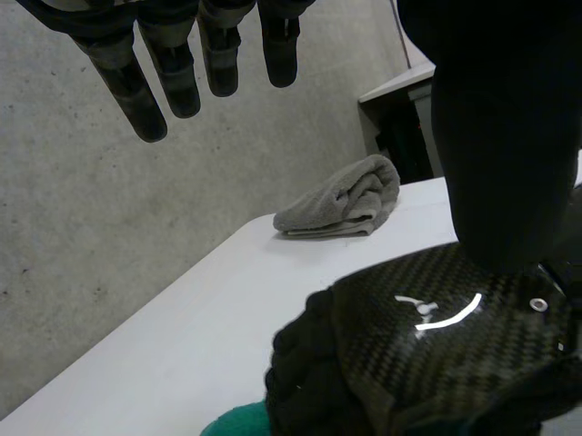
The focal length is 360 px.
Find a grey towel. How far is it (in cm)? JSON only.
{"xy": [342, 208], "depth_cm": 57.5}
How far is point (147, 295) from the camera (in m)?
0.708
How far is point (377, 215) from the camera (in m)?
0.585
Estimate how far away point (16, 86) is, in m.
0.575
